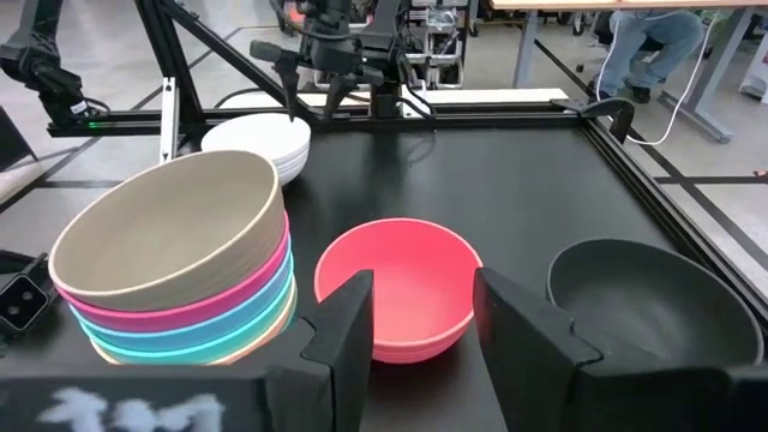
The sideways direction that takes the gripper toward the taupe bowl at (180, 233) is left.
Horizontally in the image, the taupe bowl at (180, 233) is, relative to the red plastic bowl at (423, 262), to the left.
